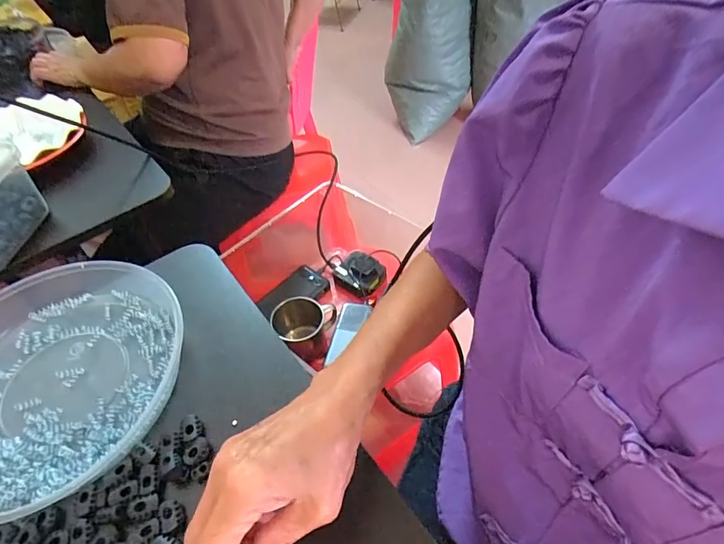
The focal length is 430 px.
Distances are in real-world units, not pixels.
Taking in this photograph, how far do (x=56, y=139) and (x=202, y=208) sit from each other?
0.29 m

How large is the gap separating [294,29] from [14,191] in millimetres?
814

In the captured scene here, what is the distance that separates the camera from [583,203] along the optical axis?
0.23 m

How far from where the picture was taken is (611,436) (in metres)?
0.24

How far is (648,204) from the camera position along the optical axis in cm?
18.1

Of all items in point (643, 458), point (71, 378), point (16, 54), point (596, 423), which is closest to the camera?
point (643, 458)

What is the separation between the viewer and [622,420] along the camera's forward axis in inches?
9.04

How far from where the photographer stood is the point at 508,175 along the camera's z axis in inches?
10.57

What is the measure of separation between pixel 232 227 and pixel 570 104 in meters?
0.85

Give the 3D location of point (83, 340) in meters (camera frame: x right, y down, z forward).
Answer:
(-0.271, 0.067, 0.416)

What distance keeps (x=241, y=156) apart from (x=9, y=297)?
515 millimetres

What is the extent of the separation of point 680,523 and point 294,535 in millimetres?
204

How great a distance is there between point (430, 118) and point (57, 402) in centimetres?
187.4

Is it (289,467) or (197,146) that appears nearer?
(289,467)

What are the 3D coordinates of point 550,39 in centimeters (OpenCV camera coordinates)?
(9.8, -12.1, 22.2)

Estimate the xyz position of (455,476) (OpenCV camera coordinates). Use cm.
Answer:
(9.8, 21.5, 44.8)

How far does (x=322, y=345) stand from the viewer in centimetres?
74.4

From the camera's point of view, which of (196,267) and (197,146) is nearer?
(196,267)

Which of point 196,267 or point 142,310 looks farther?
point 196,267

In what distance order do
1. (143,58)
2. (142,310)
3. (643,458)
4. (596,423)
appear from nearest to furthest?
1. (643,458)
2. (596,423)
3. (142,310)
4. (143,58)

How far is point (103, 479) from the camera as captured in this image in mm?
325

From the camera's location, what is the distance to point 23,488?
1.060 feet

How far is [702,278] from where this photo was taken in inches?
6.87
